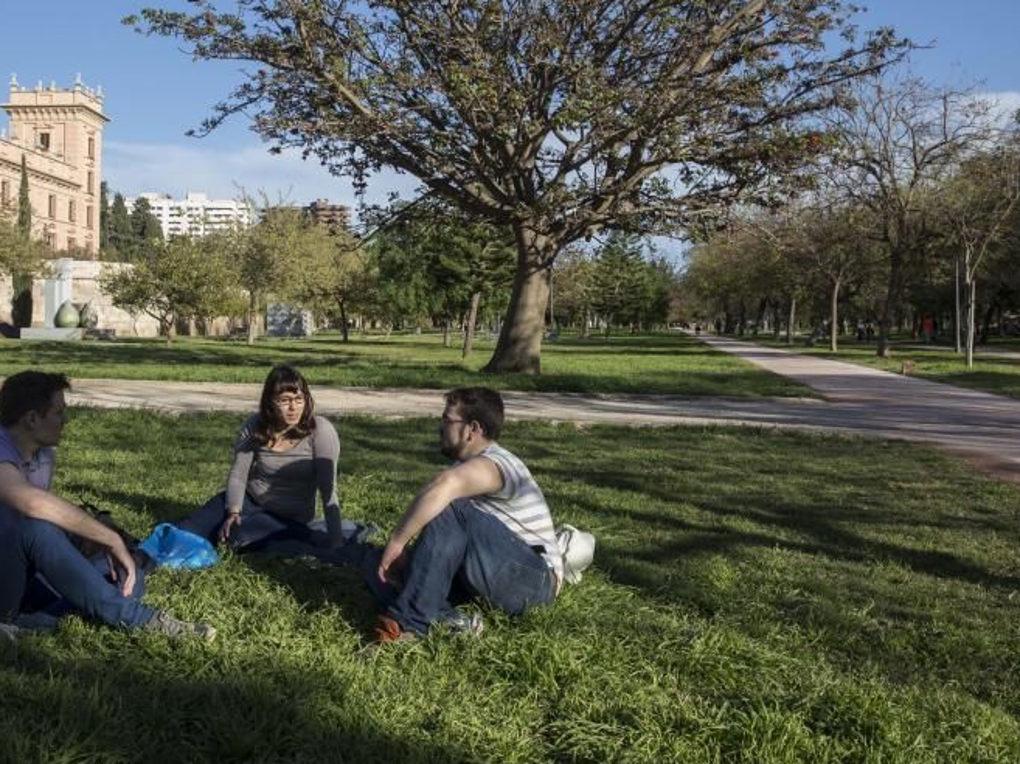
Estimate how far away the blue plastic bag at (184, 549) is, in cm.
493.4
